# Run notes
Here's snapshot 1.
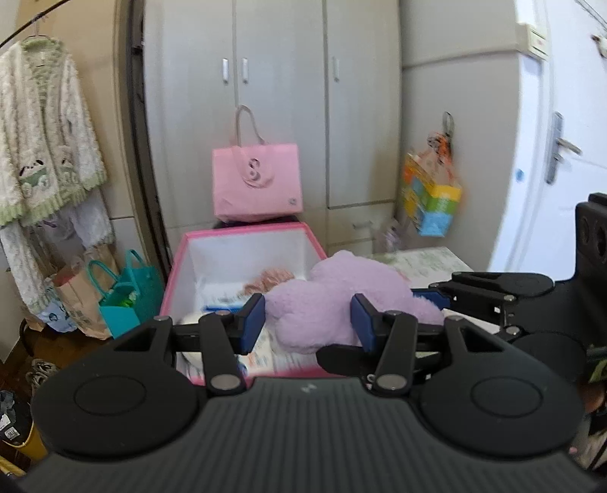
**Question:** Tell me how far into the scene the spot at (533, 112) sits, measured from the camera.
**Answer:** ~522 mm

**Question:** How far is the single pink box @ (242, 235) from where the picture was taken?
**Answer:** ~450 mm

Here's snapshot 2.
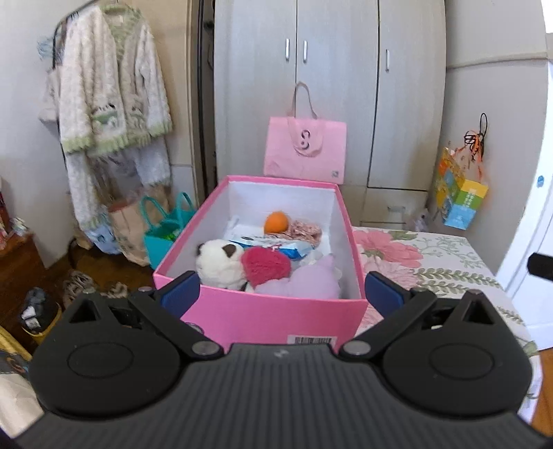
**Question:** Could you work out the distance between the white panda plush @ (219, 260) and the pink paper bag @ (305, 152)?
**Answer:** ~746 mm

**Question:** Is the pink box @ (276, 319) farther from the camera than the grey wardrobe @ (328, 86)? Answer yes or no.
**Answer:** no

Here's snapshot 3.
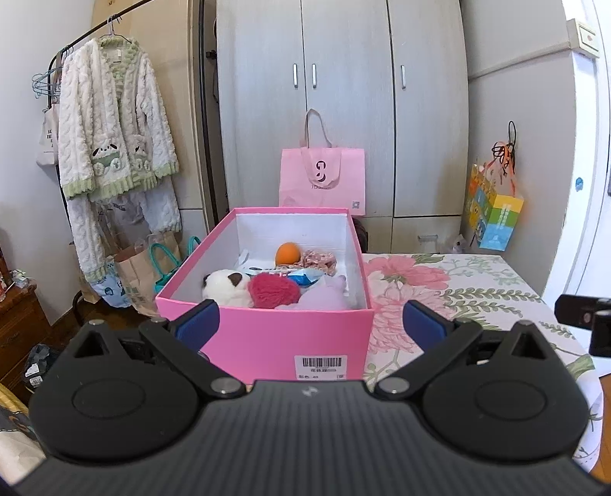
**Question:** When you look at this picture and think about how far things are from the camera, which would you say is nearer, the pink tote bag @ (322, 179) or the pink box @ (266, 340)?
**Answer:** the pink box

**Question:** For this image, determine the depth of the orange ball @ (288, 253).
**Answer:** ~489 mm

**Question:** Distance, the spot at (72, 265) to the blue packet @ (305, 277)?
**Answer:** ~1590 mm

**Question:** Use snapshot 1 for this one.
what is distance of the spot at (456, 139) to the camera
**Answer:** ~824 mm

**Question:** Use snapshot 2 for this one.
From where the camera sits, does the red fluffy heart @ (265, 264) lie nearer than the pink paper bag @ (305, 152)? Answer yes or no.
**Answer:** yes

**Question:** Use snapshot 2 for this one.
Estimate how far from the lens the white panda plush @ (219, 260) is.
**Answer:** ~321 mm

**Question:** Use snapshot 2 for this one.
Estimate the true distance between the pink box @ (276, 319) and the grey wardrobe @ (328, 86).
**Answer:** ~991 mm

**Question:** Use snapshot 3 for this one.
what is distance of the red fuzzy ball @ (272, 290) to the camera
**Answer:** ~340 mm

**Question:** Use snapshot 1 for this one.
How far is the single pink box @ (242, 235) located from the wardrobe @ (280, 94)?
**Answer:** ~742 mm

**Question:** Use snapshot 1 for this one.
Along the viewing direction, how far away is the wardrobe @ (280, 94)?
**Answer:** ~972 mm

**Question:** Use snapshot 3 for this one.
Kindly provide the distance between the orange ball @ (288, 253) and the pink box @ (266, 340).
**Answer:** ~253 mm

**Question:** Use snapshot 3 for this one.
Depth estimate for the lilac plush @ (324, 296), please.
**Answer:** ~315 mm

